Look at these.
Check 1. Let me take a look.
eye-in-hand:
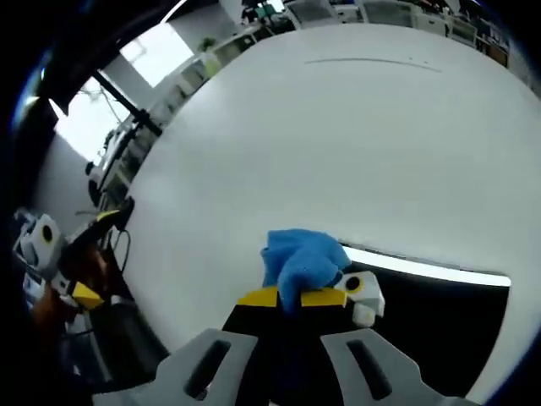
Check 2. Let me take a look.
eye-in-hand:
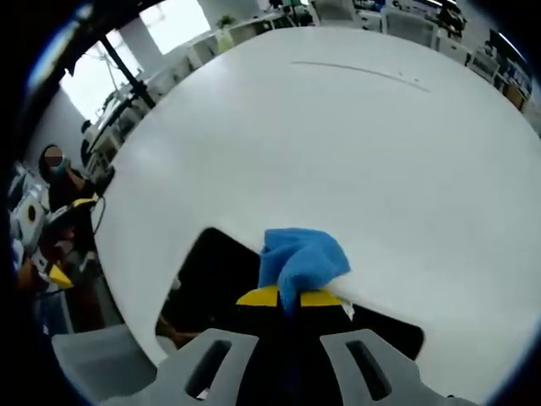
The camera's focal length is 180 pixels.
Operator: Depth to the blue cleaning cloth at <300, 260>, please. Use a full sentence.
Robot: Looking through the camera, the blue cleaning cloth at <300, 260> is about 4 inches away.
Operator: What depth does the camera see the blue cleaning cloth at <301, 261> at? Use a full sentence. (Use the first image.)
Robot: The depth of the blue cleaning cloth at <301, 261> is 4 inches.
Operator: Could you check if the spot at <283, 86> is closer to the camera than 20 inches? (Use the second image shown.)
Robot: yes
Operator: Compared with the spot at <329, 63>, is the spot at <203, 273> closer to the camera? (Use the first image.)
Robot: yes
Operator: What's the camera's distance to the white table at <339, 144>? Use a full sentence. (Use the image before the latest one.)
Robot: The white table at <339, 144> has a depth from the camera of 7 inches.
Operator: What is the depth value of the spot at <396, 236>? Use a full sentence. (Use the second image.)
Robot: From the lens, the spot at <396, 236> is about 5 inches away.
